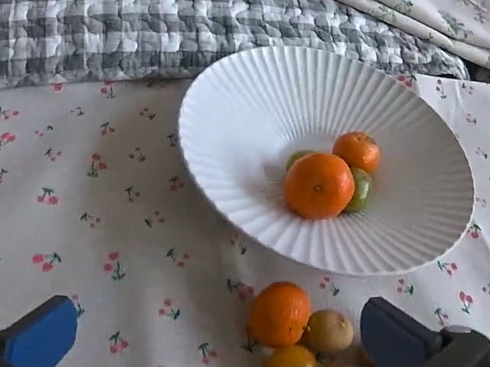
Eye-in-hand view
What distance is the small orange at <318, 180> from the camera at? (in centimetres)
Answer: The range from the camera to the small orange at <318, 180> is 28 centimetres.
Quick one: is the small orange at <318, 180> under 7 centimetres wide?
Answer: Yes
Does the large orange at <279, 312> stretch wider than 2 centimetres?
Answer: Yes
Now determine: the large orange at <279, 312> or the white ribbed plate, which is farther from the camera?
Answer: Comparing how far the large orange at <279, 312> and the white ribbed plate are from the camera, the farther is the white ribbed plate.
